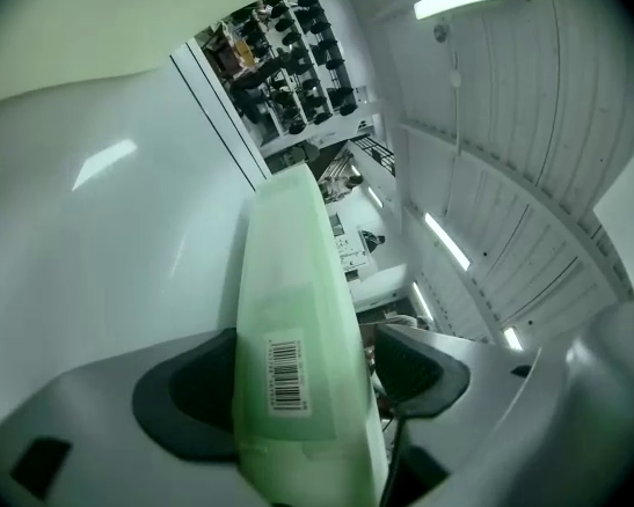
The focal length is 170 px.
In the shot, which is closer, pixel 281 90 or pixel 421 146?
pixel 281 90

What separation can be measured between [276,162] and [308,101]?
1.235 metres

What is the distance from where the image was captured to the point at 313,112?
2176 millimetres

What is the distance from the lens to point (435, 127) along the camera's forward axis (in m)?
2.079

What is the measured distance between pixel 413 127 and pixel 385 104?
71.3 centimetres

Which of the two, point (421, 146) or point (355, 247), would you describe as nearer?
point (355, 247)

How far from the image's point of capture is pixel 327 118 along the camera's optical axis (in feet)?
7.110

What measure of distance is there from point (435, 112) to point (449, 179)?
3.509 feet

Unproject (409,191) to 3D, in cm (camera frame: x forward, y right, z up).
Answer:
(389.8, 227.8, 148.8)

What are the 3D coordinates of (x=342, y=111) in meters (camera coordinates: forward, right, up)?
(2.140, 0.409, 2.089)

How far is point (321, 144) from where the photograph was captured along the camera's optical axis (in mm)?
4574

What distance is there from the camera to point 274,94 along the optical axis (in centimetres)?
185.3

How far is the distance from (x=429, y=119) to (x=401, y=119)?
72.5 cm

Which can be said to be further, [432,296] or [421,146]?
[432,296]

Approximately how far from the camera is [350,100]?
2067 mm

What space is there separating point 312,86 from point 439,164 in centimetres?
234.0

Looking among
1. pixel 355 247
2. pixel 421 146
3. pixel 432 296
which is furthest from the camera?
pixel 432 296

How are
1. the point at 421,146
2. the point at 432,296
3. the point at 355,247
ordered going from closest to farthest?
the point at 355,247, the point at 421,146, the point at 432,296

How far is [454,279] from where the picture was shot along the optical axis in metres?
3.191

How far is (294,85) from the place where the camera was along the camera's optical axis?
72.13 inches

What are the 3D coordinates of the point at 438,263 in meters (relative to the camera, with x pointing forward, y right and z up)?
(3.717, 2.858, -0.253)

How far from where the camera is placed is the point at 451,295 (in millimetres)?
3501

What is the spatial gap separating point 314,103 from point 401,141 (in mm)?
2082
